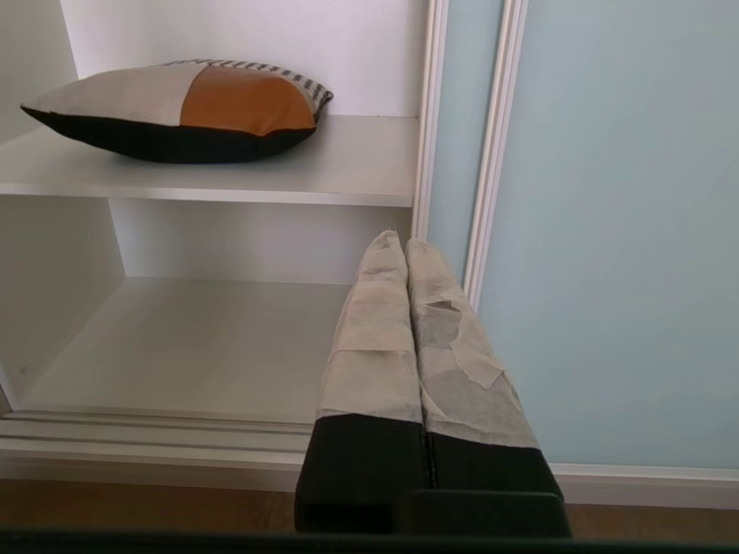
**Question:** Estimate how far the point at (225, 342) lies from the point at (274, 332) in the physical scene. Report lengths in inches.
**Answer:** 4.2 in

**Question:** Locate the cushion with one point. (Use 'absent' if it's out of view.)
**Answer:** (175, 107)

**Question:** The point at (281, 211) and the point at (304, 402): which one is nearer to the camera?
**Answer:** The point at (304, 402)

